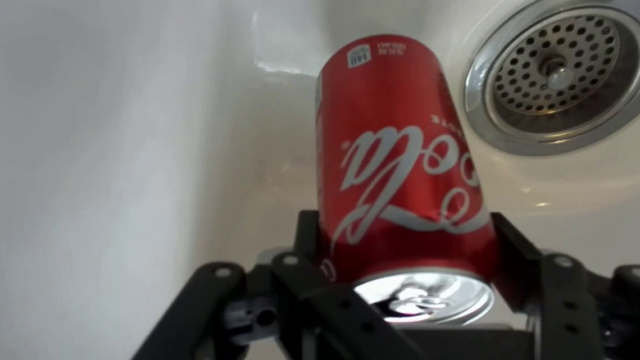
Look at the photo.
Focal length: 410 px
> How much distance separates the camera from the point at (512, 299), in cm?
13.5 centimetres.
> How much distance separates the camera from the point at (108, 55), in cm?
12.0 centimetres.
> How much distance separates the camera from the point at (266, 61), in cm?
24.4 centimetres.
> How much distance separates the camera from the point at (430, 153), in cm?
14.4 centimetres.
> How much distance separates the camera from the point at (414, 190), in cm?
13.5 centimetres.
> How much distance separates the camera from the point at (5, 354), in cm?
9.5 centimetres.
